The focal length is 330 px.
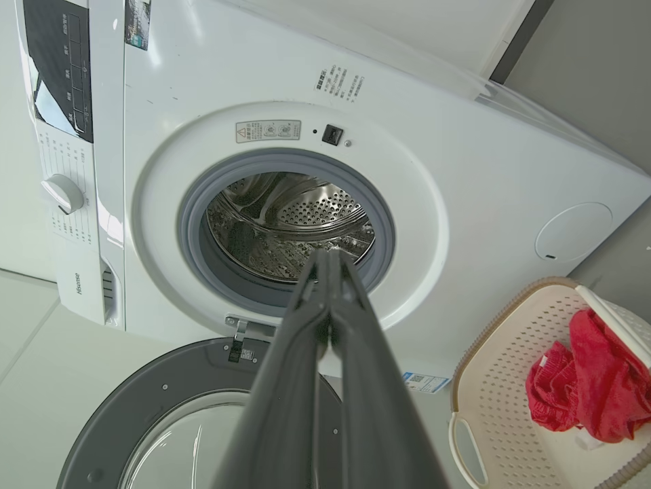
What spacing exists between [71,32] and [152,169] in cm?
16.9

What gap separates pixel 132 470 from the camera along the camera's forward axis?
50.1 centimetres

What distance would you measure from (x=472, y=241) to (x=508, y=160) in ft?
0.439

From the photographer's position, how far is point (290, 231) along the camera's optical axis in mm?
1004

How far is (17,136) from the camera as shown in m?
1.005

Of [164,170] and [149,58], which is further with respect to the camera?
[164,170]

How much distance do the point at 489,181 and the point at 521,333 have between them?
0.862ft

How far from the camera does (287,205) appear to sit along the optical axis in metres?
0.949

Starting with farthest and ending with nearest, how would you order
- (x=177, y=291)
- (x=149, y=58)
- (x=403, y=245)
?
(x=177, y=291), (x=403, y=245), (x=149, y=58)

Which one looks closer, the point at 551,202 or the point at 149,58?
the point at 149,58

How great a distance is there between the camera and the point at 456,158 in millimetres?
430

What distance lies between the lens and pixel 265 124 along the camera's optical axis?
420 millimetres

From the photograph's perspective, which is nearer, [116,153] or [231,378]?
[116,153]

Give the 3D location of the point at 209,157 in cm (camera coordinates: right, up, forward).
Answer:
(-15.5, 11.6, 44.7)

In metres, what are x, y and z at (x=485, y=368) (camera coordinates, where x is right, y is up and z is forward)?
(0.276, -0.215, 0.580)

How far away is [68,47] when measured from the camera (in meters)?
0.354

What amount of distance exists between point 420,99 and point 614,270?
436 millimetres

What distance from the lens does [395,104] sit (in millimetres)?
386

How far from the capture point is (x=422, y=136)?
16.19 inches

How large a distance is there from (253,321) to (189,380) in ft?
0.506

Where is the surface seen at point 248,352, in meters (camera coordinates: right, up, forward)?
(-0.146, -0.204, 0.633)

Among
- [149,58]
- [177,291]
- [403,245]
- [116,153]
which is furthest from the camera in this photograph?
[177,291]

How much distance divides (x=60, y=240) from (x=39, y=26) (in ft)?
1.020
